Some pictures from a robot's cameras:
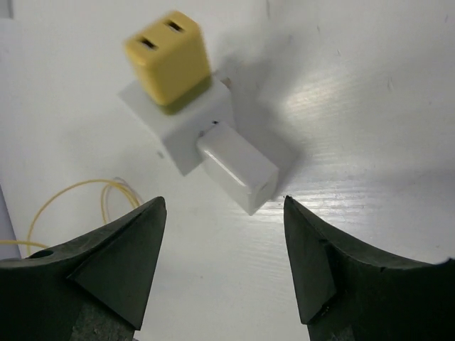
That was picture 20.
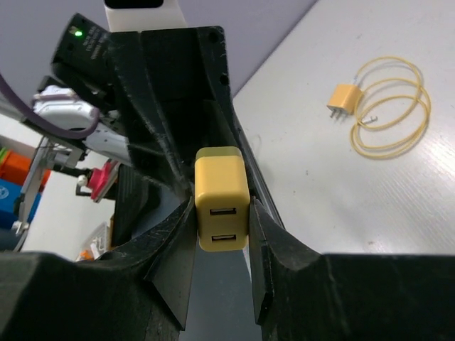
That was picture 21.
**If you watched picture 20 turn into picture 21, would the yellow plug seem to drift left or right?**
right

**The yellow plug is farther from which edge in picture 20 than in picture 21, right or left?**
right

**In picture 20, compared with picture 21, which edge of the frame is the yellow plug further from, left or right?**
right

